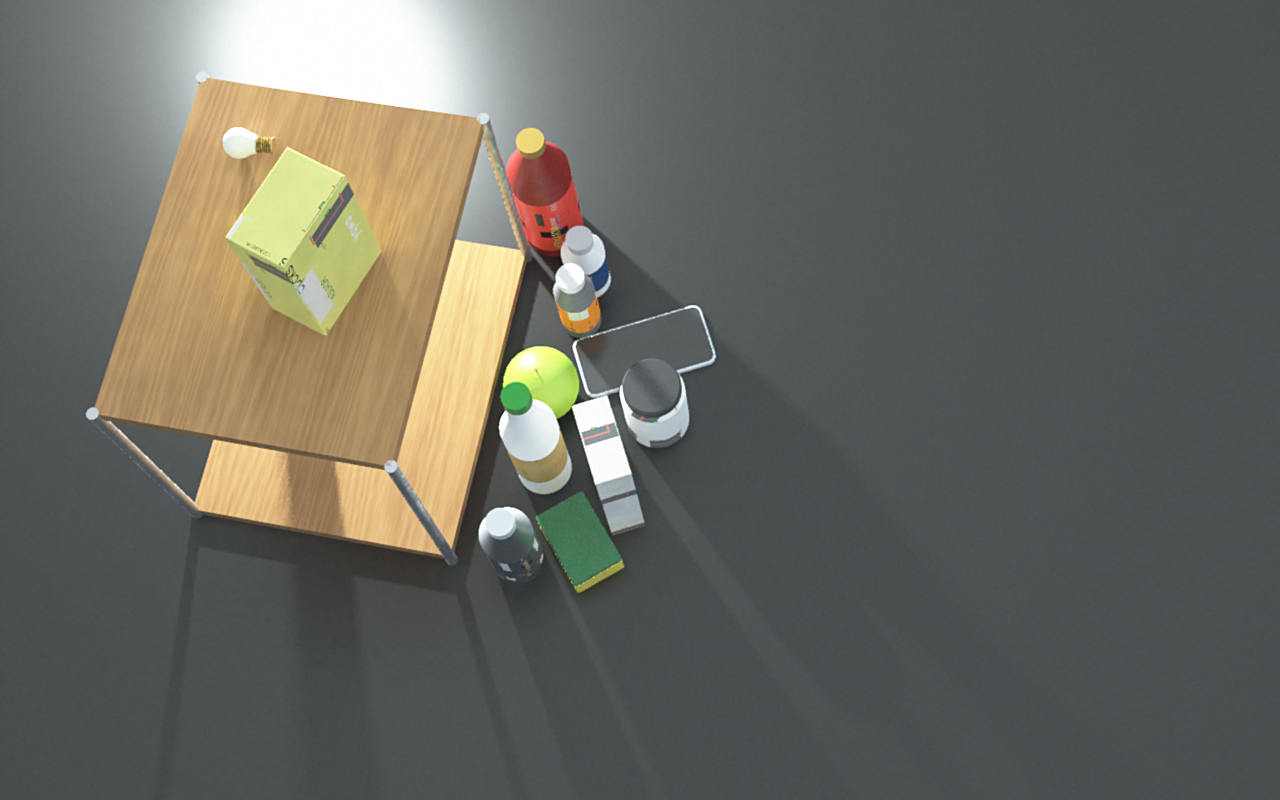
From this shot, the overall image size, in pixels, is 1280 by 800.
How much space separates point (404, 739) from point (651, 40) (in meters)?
0.883

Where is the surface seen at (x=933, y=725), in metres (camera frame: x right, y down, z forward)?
(0.306, 0.339, 1.899)

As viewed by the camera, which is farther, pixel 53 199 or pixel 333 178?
pixel 53 199

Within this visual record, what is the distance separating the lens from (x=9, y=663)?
2000mm

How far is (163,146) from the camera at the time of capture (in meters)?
2.213

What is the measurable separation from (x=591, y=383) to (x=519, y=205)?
21.5 centimetres

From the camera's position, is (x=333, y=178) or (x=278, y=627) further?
(x=278, y=627)

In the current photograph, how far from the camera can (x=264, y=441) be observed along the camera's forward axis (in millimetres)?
1713

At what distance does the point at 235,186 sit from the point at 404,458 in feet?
1.246

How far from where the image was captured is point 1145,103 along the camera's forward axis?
2.130m

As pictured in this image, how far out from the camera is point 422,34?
88.16 inches

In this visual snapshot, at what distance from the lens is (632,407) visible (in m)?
1.933

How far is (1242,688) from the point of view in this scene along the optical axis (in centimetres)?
188.8

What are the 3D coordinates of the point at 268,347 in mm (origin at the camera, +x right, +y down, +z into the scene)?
(-356, -50, 1747)

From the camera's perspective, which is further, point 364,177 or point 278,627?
point 278,627

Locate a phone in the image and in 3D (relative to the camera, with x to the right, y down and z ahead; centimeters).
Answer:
[640,342], at (0.1, -6.5, 206.6)

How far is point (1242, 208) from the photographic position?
2.074 metres

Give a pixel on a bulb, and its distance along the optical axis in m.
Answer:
(247, 143), 1.798 m

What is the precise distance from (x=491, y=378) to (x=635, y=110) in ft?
1.249
